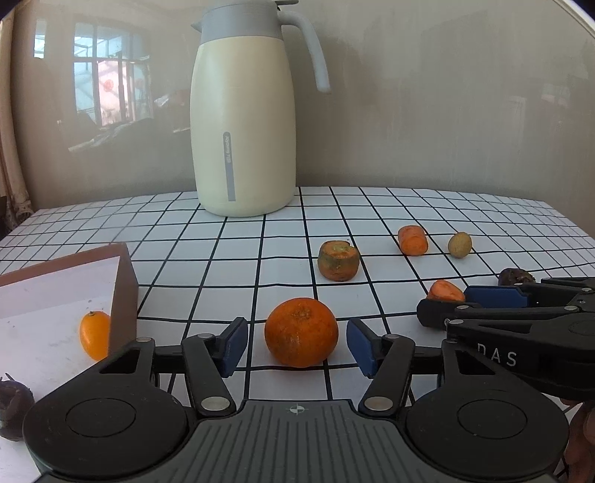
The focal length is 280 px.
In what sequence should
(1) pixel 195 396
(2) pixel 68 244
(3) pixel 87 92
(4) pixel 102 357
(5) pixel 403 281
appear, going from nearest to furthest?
1. (1) pixel 195 396
2. (4) pixel 102 357
3. (5) pixel 403 281
4. (2) pixel 68 244
5. (3) pixel 87 92

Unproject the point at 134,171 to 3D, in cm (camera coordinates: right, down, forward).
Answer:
(-29.2, -15.3, 42.2)

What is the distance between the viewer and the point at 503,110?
1.214ft

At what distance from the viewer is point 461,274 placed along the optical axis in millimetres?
235

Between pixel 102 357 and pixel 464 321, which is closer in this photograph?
pixel 464 321

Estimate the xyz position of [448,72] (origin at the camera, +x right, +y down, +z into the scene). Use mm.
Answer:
(257, -313, 345)

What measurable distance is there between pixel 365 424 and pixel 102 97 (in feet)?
1.849

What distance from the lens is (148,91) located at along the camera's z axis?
0.351 m

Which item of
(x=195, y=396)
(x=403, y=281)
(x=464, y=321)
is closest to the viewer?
(x=195, y=396)

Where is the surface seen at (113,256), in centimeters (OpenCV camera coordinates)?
(-14.9, 0.0, 18.9)

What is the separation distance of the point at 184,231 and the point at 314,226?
151 millimetres

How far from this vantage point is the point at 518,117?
373 mm

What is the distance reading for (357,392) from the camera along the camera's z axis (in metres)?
0.143

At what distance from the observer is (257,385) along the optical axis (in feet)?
0.486

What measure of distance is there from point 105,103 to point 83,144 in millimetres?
97

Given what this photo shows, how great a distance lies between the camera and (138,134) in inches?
15.26

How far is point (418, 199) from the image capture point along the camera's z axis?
39.3 centimetres

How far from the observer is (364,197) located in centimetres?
39.0

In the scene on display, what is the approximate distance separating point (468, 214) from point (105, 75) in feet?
2.118

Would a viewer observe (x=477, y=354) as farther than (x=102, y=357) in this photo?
No

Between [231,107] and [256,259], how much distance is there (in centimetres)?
16.4

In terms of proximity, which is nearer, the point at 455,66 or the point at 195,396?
the point at 195,396

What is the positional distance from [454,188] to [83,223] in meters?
0.643
